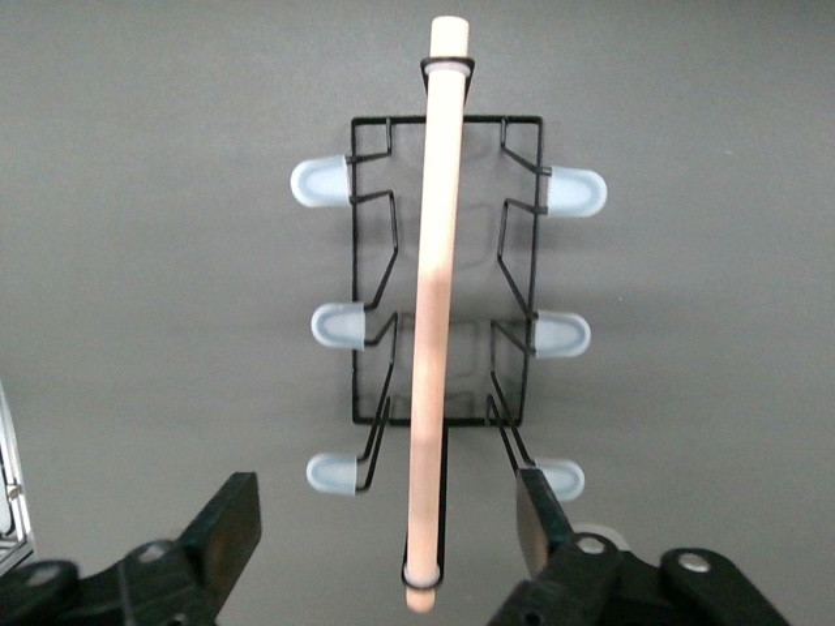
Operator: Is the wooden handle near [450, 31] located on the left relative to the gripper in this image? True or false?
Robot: False.
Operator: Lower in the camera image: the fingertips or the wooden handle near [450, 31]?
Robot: The fingertips.
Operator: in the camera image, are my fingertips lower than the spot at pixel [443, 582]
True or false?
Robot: False.
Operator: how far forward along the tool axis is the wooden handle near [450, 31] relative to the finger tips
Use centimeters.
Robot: 2.9 cm.
